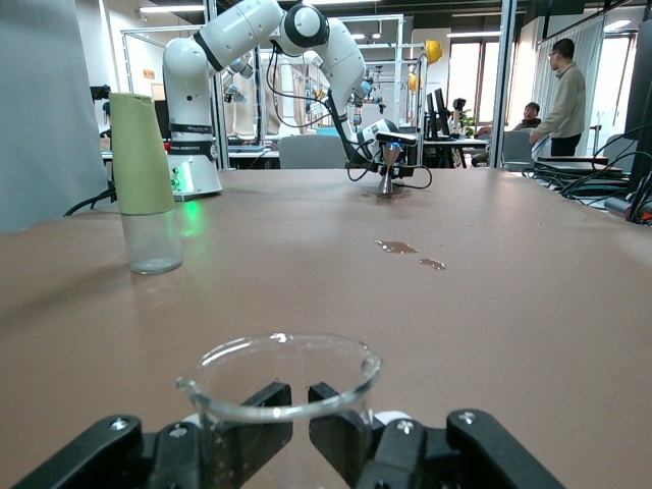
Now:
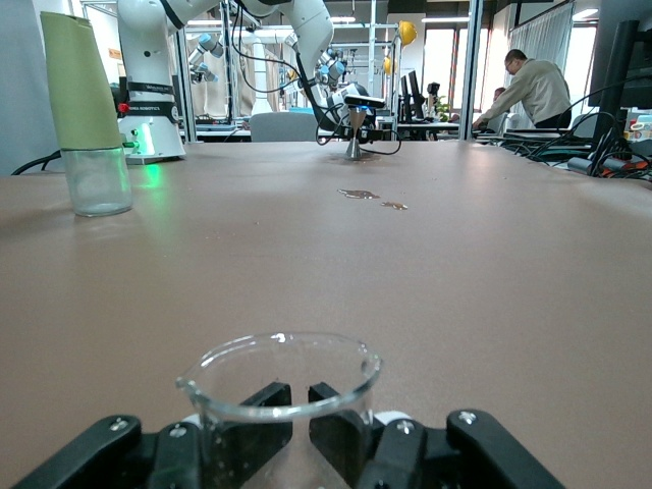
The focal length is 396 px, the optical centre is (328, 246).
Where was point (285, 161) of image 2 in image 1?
[318, 198]
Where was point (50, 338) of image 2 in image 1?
hidden
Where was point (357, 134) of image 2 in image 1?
[389, 172]
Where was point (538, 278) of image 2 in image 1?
[583, 369]
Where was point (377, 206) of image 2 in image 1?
[415, 264]
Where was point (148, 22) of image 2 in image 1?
[191, 70]
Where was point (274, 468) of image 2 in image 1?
moved
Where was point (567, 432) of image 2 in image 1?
out of view
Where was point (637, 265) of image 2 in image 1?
out of view
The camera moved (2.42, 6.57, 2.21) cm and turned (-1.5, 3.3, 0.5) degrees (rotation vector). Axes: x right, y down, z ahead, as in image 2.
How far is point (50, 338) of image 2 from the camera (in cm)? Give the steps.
In image 1: hidden, so can't triangulate
Depth ≈ 23.5 cm
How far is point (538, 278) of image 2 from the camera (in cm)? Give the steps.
In image 1: (583, 369)
Lens distortion: small
Without the rotation = (583, 369) rotated by (1.5, -3.3, -0.5) degrees = (551, 352)
Disparity in y = 352 - 278 = 74 px
Pixels from centre = 352 - 246 = 106 px
Depth = (focal length · move down - pixels from centre · move ahead) / disparity = (396 · 6.57 - 106 · 2.21) / 74 = (2601.72 - 234.26) / 74 = 2367.46 / 74 = 32.0 cm
